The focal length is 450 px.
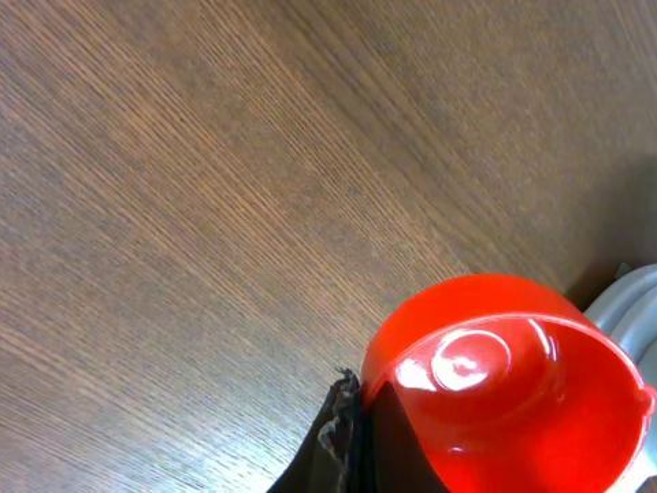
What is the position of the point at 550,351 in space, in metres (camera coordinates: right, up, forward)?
(0.055, -0.026, 0.104)

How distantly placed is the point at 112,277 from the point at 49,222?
32mm

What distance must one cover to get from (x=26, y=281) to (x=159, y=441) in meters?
0.09

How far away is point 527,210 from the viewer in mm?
254

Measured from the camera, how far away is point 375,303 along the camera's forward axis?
0.777 ft

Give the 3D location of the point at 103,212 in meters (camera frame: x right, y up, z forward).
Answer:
(-0.092, 0.014, 0.192)

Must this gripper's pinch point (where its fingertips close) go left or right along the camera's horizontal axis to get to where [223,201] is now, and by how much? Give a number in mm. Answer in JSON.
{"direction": "left", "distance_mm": 55}

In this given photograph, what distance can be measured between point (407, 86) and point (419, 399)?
160 mm

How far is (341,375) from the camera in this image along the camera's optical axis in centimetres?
24.0

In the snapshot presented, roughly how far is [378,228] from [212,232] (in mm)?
81

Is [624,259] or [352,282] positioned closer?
[352,282]

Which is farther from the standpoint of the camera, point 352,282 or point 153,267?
point 352,282

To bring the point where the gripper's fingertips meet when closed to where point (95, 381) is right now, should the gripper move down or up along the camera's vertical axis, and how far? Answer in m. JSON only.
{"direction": "down", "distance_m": 0.025}

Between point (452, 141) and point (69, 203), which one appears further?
point (452, 141)

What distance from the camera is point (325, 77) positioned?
20.6 cm

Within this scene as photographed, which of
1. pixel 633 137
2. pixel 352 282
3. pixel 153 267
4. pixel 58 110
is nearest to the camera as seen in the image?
pixel 58 110

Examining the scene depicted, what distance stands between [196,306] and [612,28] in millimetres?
280

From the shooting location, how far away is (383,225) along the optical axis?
22.9 centimetres

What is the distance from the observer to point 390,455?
0.205 ft

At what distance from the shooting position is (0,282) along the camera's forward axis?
187 millimetres

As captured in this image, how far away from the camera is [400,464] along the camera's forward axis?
6.0 centimetres

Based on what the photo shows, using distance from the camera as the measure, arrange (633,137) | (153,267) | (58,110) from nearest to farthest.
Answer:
(58,110) < (153,267) < (633,137)

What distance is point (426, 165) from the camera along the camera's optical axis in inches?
9.02

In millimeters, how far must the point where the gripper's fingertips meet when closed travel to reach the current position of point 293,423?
157

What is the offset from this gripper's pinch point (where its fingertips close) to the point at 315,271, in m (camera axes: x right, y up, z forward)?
(-0.014, 0.021, 0.129)

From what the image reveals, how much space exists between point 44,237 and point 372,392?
16.3 cm

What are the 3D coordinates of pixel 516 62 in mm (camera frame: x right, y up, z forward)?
(103, 100, 232)
